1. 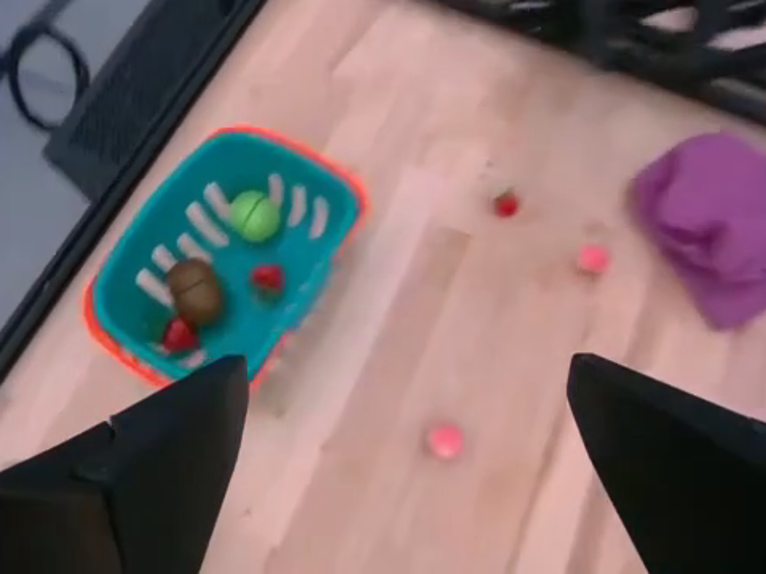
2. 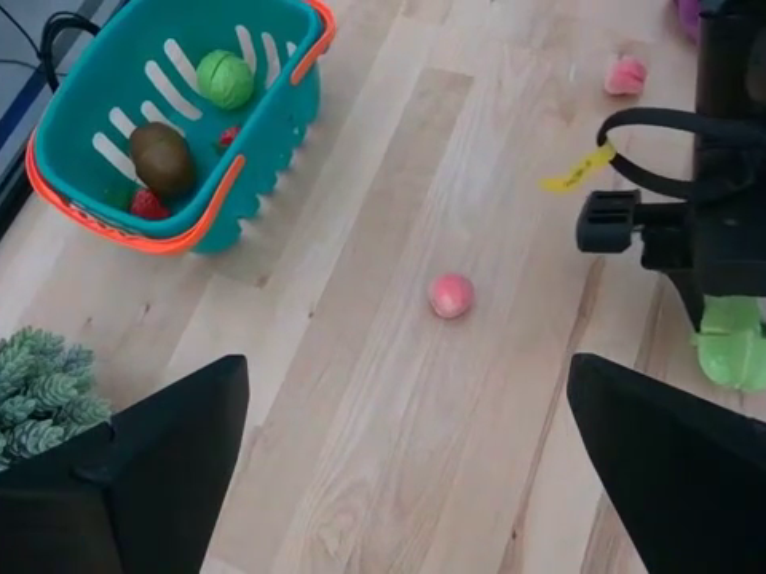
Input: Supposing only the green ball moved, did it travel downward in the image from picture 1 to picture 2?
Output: no
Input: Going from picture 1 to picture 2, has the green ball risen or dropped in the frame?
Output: risen
